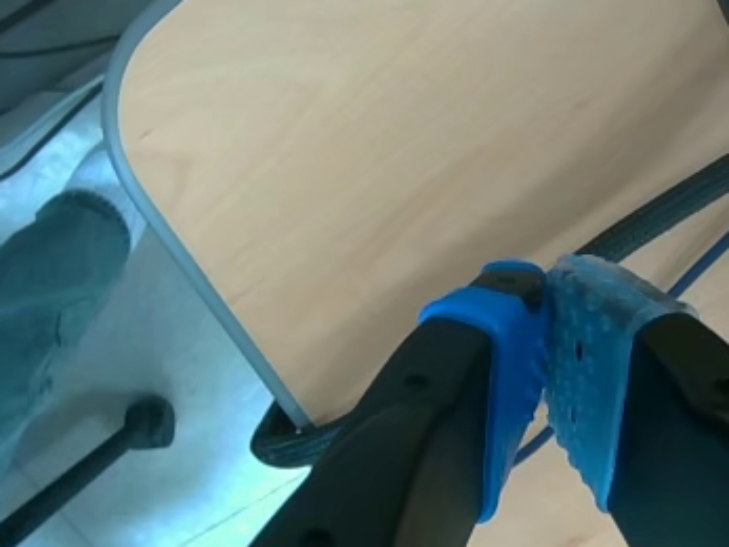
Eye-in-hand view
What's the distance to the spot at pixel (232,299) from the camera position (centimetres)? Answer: The depth is 36.0 cm.
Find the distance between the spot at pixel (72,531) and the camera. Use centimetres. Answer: 123.1 cm.
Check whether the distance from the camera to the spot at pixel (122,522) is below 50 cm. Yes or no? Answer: No.
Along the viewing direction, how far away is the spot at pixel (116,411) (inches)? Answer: Looks like 46.1 in.
